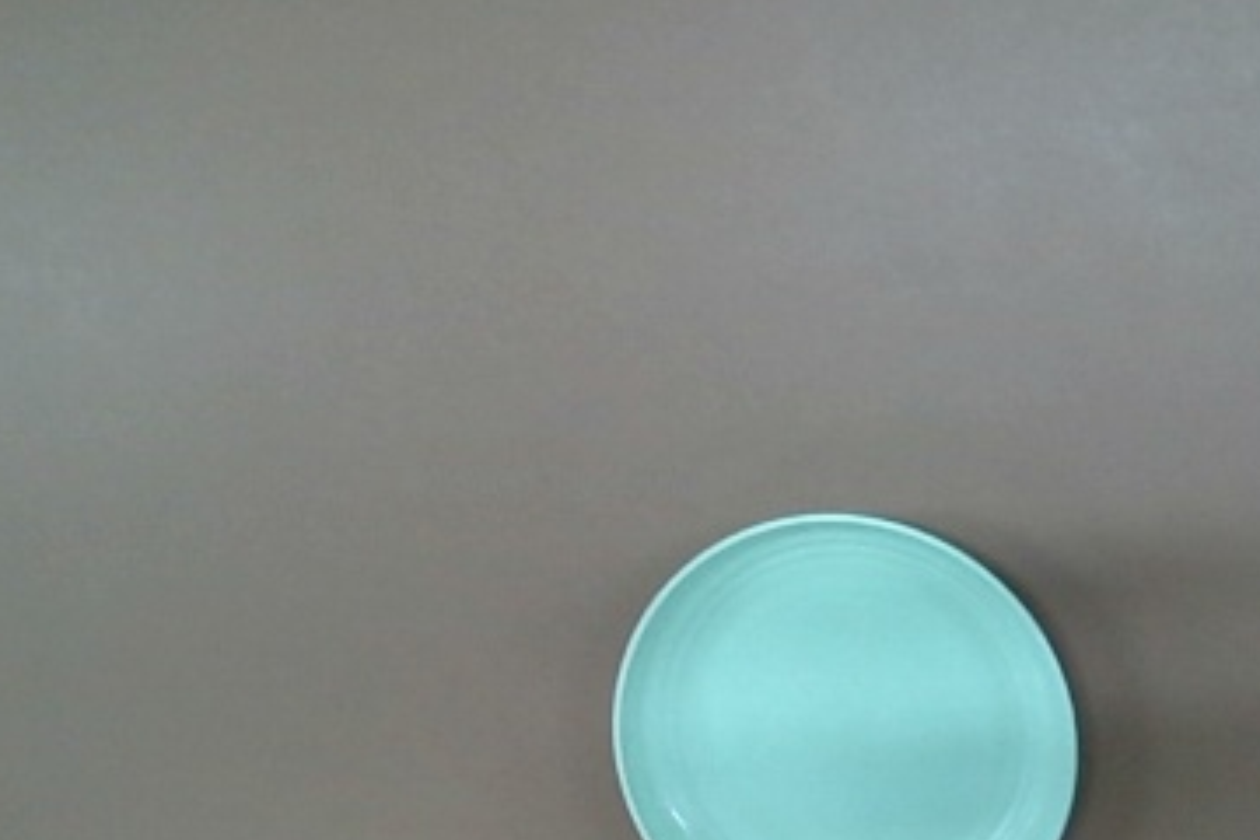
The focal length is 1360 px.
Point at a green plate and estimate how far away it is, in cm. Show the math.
Pixel: (845, 743)
Endpoints: (614, 742), (1079, 742)
Apparent size = 1079 - 614 = 465 px
Physical size ≈ 20.0 cm
Distance = focal length × physical size / apparent size = 1360 × 20.0 / 465 = 58.5 cm
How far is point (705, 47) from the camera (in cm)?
55.8
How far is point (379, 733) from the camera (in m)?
0.643
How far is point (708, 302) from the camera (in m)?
0.576
